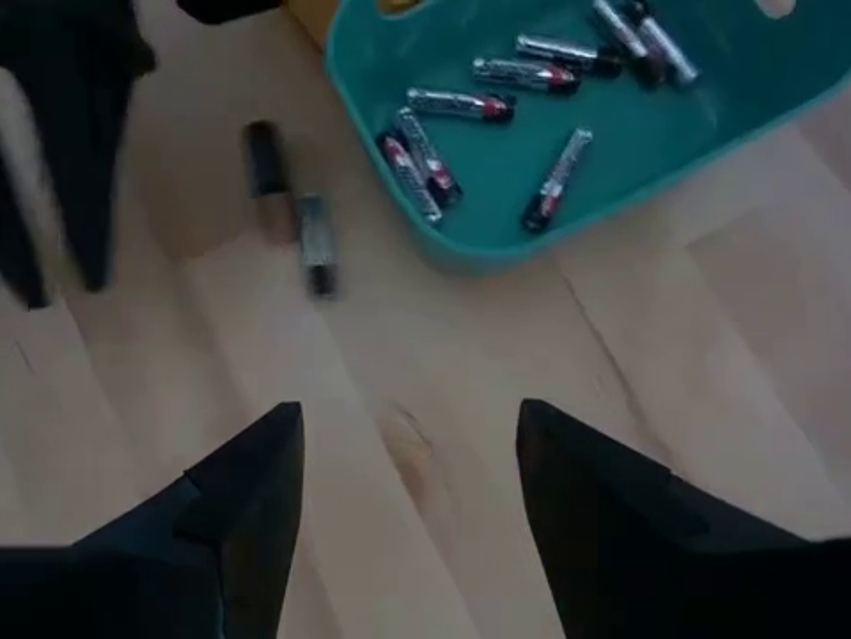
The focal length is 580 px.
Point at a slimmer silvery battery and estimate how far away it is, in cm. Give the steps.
Location: (442, 187)
Opposite edges: (398, 112), (453, 203)
Span in pixels = sqrt((453 - 398)^2 + (203 - 112)^2) = 106 px
Real span: about 4.3 cm
Depth = focal length * real span / span in pixels = 580 * 4.3 / 106 = 23.5 cm
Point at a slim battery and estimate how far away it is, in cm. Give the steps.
Location: (490, 107)
Opposite edges: (406, 99), (513, 110)
Span in pixels = sqrt((513 - 406)^2 + (110 - 99)^2) = 108 px
Real span: about 4.3 cm
Depth = focal length * real span / span in pixels = 580 * 4.3 / 108 = 23.1 cm
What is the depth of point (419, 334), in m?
0.23
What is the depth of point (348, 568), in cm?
21.2
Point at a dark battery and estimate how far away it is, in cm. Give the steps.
Location: (593, 61)
Opposite edges: (517, 49), (622, 64)
Span in pixels = sqrt((622 - 517)^2 + (64 - 49)^2) = 106 px
Real span: about 4.2 cm
Depth = focal length * real span / span in pixels = 580 * 4.2 / 106 = 23.0 cm
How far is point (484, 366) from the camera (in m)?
0.22
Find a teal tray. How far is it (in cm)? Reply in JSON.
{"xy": [777, 63], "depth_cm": 20.0}
